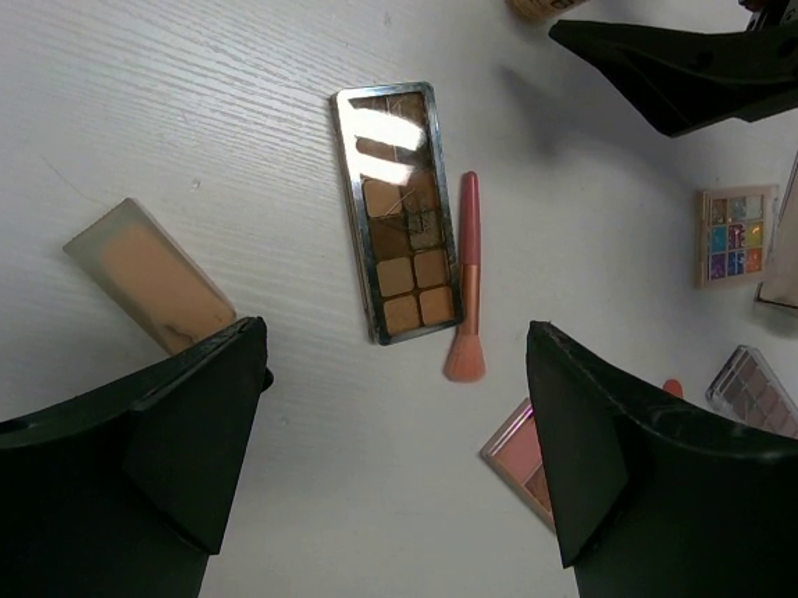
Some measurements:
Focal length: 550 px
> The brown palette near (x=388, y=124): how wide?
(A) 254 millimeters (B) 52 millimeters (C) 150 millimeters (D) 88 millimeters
(B) 52 millimeters
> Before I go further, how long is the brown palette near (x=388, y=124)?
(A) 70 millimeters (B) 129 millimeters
(B) 129 millimeters
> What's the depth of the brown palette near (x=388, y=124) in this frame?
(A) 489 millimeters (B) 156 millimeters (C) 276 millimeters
(C) 276 millimeters
